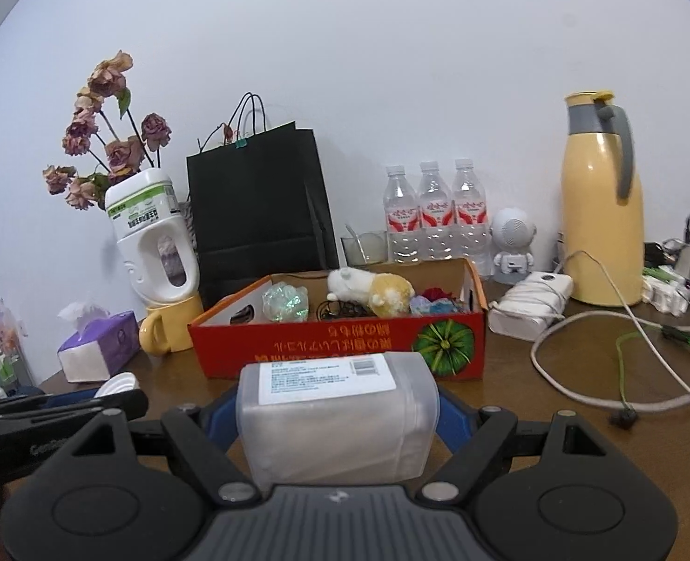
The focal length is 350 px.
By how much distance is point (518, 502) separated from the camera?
0.046 metres

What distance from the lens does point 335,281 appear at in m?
0.487

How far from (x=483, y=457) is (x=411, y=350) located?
0.814ft

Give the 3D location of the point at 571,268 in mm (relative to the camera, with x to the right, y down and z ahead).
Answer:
(337, -24, 437)

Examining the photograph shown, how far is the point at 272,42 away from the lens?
0.593 metres

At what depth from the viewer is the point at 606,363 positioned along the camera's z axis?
27.2 cm

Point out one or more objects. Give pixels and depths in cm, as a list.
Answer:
- translucent plastic jar (337, 420): 11.0 cm
- yellow thermos jug (603, 201): 36.6 cm

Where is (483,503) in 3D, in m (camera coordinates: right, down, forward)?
(0.025, 0.038, 0.048)

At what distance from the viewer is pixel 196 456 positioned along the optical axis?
0.206 ft

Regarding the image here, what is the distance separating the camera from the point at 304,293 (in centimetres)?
52.2

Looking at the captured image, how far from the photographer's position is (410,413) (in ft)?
0.369

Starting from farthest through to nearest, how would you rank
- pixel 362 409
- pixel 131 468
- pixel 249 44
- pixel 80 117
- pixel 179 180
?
pixel 179 180 → pixel 249 44 → pixel 80 117 → pixel 362 409 → pixel 131 468

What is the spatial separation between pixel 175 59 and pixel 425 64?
57.7 centimetres

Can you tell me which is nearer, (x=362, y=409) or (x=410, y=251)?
(x=362, y=409)

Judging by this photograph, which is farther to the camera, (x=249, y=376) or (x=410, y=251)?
(x=410, y=251)

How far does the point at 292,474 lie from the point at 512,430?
3.01 inches

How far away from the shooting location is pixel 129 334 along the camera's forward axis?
49.4 centimetres

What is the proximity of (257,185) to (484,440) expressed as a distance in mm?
587
